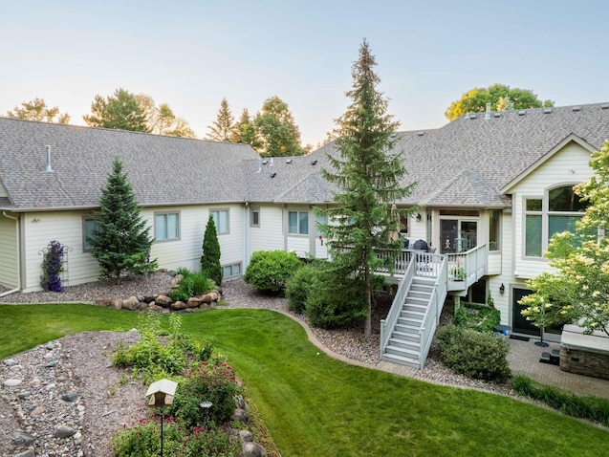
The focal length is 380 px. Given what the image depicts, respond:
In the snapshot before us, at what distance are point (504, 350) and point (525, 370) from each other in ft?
6.25

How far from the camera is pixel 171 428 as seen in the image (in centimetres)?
570

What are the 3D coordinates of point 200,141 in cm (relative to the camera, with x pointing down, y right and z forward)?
(-535, -638, 2323)

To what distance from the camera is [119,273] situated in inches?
580

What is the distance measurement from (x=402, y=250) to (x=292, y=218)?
24.7ft

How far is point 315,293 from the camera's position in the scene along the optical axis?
12799 mm

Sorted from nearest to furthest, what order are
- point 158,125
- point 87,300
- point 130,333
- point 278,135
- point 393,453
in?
point 393,453 → point 130,333 → point 87,300 → point 278,135 → point 158,125

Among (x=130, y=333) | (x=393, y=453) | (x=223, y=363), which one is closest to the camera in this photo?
(x=393, y=453)

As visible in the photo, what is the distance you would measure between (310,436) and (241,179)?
16.9 metres

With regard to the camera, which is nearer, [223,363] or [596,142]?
[223,363]

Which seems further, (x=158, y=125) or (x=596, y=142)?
(x=158, y=125)

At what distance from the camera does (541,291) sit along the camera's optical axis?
8.71 meters

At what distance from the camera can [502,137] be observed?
17048 millimetres

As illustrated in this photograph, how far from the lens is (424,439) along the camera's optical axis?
728cm

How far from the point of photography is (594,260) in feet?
25.7

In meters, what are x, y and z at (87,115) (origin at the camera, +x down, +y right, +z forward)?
(-14.17, -27.15, 47.51)

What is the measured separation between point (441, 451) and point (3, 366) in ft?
28.9

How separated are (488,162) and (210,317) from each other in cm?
1290

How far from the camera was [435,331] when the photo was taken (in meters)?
11.8

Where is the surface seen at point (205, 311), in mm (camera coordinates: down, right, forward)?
(3145, -3787, 14461)

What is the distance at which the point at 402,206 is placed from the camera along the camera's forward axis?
52.7 feet

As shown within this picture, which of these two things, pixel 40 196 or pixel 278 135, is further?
pixel 278 135

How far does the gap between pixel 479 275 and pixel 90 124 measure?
157 ft
